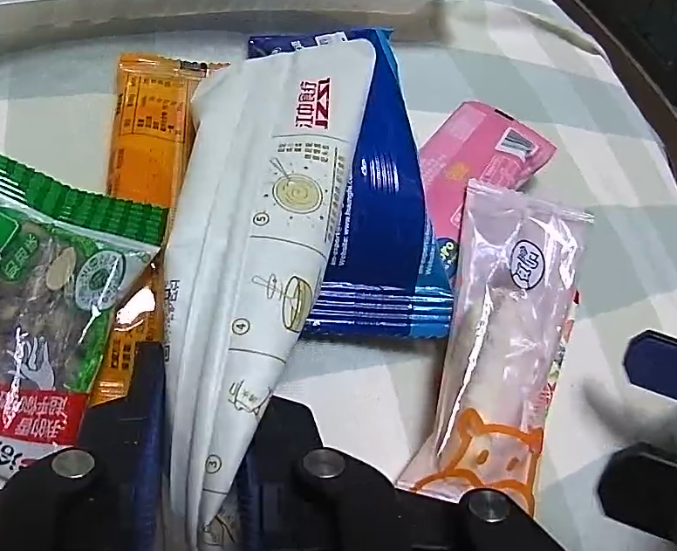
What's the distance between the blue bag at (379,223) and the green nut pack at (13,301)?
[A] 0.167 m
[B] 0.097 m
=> [B]
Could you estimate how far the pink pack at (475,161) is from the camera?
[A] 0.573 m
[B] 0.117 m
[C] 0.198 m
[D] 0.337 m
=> [C]
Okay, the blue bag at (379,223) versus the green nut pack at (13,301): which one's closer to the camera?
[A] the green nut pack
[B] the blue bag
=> [A]
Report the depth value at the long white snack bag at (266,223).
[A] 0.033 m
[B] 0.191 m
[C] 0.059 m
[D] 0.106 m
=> [D]
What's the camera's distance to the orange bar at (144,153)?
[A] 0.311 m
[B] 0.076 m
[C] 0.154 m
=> [C]
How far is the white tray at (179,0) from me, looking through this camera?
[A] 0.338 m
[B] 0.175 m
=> [B]
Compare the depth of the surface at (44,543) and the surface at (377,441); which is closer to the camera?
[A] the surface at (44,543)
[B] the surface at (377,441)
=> [A]
